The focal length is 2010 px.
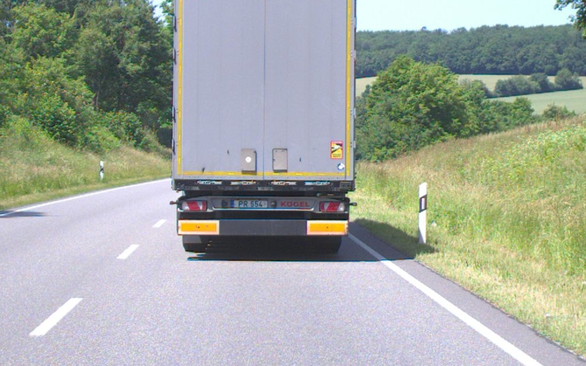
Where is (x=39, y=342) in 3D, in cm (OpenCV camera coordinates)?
(-203, 126, 1605)

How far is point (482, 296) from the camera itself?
21480 millimetres

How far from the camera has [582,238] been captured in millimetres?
27369

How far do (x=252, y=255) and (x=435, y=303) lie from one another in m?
9.42

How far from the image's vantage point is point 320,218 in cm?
2818

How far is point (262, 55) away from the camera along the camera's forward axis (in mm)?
27002

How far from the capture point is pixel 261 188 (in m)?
27.1

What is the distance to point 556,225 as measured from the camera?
30535mm

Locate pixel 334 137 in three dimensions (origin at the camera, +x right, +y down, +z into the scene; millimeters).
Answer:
(550, -601, 27027)

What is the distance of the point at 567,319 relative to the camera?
58.9 ft

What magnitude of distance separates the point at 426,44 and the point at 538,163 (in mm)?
25921

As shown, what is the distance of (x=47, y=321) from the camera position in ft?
59.4

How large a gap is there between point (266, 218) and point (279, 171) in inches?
53.3

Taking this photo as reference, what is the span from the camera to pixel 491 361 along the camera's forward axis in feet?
49.1

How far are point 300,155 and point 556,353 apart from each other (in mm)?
11839

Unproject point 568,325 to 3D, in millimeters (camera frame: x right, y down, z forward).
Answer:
(2373, 1222, 17368)
